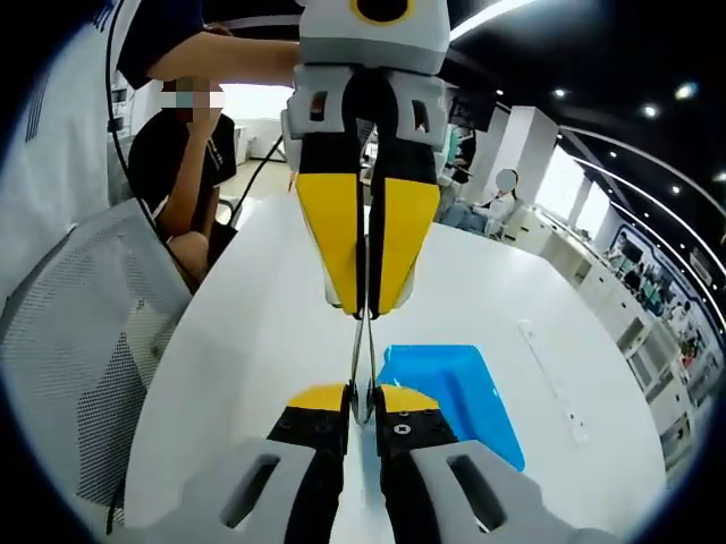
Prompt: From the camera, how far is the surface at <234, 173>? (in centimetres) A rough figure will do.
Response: I'd say 79 centimetres.

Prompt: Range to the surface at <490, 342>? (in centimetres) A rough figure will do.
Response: That's 36 centimetres.

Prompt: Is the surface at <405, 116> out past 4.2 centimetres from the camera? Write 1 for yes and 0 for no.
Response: 1

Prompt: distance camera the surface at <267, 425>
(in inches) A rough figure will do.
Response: About 7 inches.

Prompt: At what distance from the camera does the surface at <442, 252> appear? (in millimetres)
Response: 591 millimetres or so.

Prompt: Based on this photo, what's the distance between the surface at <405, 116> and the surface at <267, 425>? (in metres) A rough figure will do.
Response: Close to 0.26 metres.

